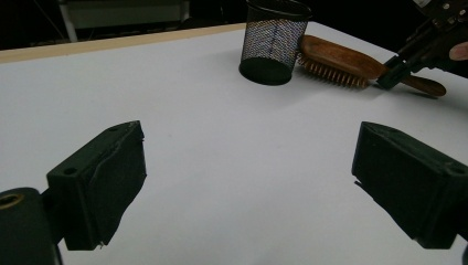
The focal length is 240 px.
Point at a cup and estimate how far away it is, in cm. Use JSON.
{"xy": [277, 17], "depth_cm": 29.0}
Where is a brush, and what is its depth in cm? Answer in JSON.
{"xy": [337, 63], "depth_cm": 35.4}
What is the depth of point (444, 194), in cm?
6.4
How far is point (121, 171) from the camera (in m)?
0.08
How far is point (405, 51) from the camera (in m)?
0.36
